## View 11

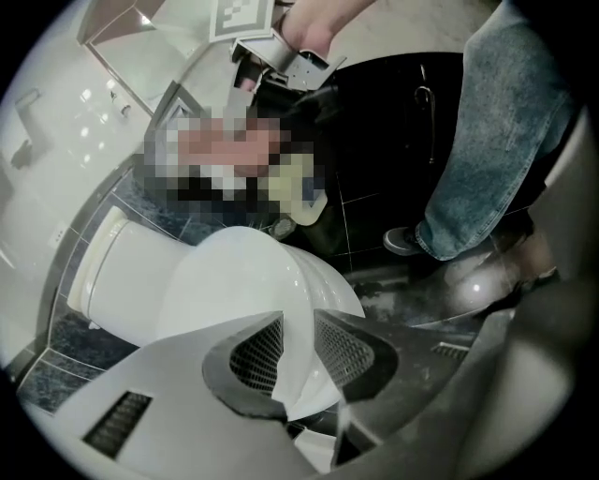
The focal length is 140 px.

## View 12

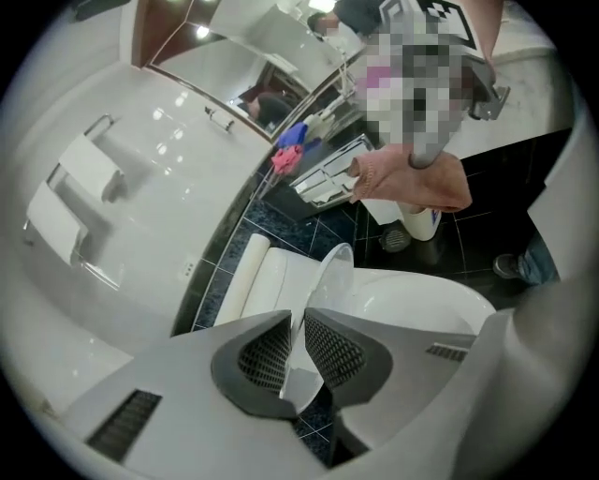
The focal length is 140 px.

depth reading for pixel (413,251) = 71cm
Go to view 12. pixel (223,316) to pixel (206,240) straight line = 28cm
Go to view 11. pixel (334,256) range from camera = 66cm
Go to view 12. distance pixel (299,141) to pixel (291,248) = 50cm
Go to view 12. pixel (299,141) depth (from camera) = 52cm
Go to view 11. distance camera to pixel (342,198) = 76cm
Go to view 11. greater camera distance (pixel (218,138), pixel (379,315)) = pixel (379,315)
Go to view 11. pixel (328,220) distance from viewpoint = 75cm
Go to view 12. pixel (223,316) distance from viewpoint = 42cm
